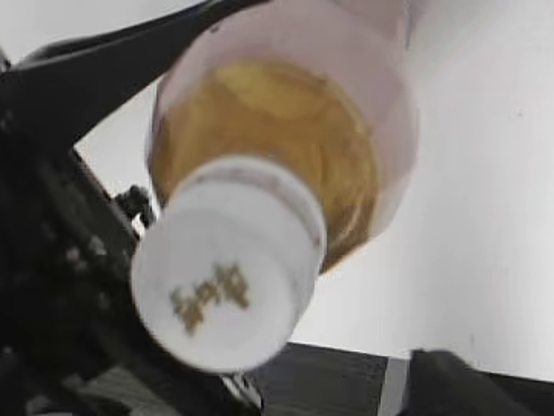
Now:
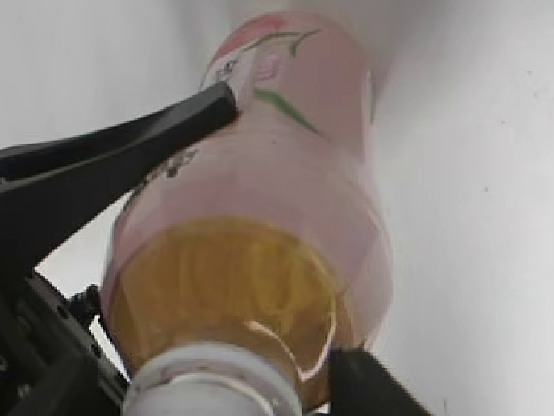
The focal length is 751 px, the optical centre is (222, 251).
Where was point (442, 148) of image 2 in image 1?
[475, 76]
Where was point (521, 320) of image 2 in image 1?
[547, 251]
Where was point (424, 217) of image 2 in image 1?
[455, 147]
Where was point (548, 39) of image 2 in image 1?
out of view
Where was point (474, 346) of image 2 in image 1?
[500, 279]
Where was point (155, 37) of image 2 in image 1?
out of view
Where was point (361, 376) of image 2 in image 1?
on the gripper
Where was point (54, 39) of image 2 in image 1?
out of view
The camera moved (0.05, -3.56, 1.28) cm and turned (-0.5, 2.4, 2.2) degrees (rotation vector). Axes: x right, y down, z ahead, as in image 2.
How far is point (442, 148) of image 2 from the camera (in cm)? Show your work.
Same point in image 1: (475, 76)
Lens distortion: small
With the camera's turn undone = (475, 76) rotated by (0.5, -2.4, -2.2) degrees = (434, 62)
Shift in y = 62 − 148 = -86 px
Pixels from centre = 62 − 251 = -189 px
Depth = (focal length × move down − pixels from centre × move ahead) / shift = (751 × (-3.56) − (-189) × 1.28) / (-86) = (-2673.56 − (-241.92)) / (-86) = -2431.64 / (-86) = 28.3 cm
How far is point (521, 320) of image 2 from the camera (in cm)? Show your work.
Same point in image 1: (547, 251)
Lens distortion: small
With the camera's turn undone = (547, 251) rotated by (0.5, -2.4, -2.2) degrees = (510, 233)
Shift in y = 233 − 320 = -87 px
Pixels from centre = 233 − 251 = -18 px
Depth = (focal length × move down − pixels from centre × move ahead) / shift = (751 × (-3.56) − (-18) × 1.28) / (-87) = (-2673.56 − (-23.04)) / (-87) = -2650.52 / (-87) = 30.5 cm
